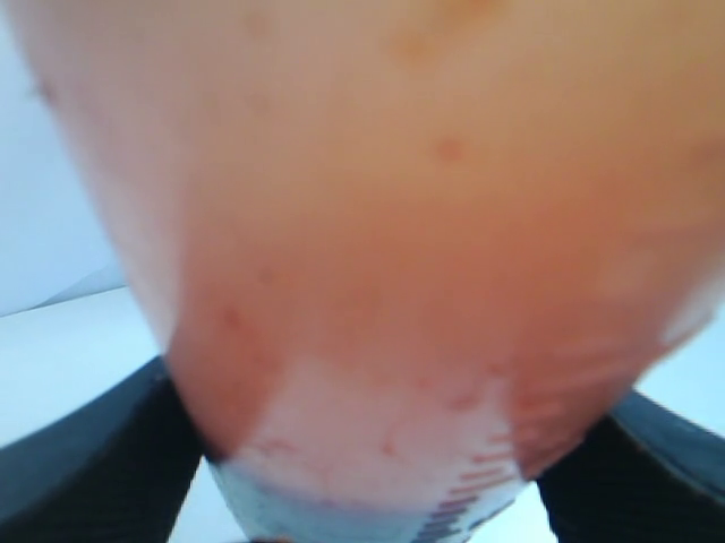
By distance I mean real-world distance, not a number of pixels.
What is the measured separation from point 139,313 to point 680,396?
0.55 meters

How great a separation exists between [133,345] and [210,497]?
0.56m

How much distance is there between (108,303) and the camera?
63.1 centimetres

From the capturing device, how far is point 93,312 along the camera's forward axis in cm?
61.5

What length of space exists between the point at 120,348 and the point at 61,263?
0.424 feet

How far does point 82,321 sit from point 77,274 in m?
0.06

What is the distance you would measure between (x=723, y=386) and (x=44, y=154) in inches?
27.05

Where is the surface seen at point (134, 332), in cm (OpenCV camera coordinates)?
(-23.6, 8.9, 58.6)

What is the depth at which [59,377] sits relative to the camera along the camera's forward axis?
1.719 ft

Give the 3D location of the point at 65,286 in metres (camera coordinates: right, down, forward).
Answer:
(-0.328, 0.045, 0.625)

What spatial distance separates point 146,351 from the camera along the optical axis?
560 millimetres

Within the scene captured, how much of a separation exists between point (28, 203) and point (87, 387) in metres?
0.20

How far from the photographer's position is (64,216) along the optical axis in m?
0.59

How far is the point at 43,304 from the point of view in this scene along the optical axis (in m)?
0.62

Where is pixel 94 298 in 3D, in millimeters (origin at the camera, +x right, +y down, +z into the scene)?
(-303, 59, 642)

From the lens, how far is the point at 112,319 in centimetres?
60.6

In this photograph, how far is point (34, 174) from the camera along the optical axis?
0.55 meters

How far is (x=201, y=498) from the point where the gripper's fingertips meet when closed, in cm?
6.4

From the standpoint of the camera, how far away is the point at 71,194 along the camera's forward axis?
582 mm
